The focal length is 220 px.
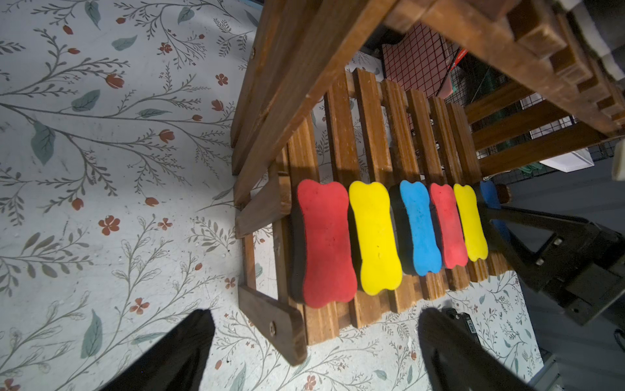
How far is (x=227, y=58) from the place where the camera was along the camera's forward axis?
313mm

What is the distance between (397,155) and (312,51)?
157 millimetres

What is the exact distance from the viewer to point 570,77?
0.10 m

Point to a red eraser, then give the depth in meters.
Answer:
[326, 243], 0.129 meters

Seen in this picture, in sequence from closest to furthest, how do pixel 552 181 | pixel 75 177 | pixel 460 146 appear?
pixel 75 177
pixel 460 146
pixel 552 181

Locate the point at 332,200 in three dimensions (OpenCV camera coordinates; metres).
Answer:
(0.013, 0.003, 0.138)

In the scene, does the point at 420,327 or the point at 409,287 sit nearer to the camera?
the point at 420,327

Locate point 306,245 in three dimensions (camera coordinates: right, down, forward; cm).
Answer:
(-0.3, 2.6, 12.3)

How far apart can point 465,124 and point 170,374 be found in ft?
1.18

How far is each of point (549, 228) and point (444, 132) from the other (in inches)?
5.11

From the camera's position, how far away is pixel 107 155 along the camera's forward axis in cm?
22.4

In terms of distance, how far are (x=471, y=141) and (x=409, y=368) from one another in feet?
1.07

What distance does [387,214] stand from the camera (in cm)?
15.9

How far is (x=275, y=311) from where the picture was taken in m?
0.13

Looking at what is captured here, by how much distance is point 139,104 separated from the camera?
0.25 meters

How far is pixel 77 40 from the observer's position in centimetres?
23.4

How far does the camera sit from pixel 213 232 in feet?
0.83

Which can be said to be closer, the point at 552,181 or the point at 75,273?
the point at 75,273
